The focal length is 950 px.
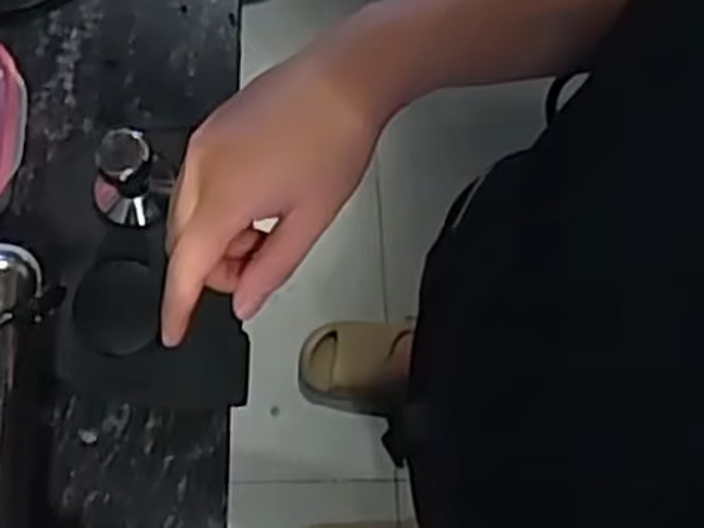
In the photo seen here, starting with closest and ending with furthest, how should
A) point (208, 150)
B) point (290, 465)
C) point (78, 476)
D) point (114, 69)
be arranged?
point (208, 150) < point (78, 476) < point (114, 69) < point (290, 465)

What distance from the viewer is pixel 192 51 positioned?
0.716m

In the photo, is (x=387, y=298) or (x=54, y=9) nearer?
(x=54, y=9)

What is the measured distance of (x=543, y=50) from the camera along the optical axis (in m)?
0.437

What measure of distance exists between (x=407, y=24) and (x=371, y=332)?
43.20 inches

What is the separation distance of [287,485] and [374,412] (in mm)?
171

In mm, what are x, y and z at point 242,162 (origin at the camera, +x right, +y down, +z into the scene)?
(-44, -41, 384)

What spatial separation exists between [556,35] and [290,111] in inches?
5.08

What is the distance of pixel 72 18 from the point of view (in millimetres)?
713

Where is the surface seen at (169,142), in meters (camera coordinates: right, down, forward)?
(-0.137, -0.091, 0.705)

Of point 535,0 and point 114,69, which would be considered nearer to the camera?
point 535,0

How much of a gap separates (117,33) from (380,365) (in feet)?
2.785

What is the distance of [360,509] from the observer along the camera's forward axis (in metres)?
1.461

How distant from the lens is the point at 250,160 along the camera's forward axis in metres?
0.384

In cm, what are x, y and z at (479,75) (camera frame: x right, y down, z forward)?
(5.8, -8.7, 44.2)

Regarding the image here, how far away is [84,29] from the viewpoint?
71.4 cm

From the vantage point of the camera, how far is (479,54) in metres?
0.428

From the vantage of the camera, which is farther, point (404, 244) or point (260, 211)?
point (404, 244)

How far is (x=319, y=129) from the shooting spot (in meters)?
0.391

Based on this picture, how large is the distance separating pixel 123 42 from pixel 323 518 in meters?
0.924

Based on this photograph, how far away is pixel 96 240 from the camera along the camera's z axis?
673 mm

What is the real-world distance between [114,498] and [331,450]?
0.858 meters

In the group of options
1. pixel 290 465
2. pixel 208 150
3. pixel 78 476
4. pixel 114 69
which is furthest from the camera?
pixel 290 465
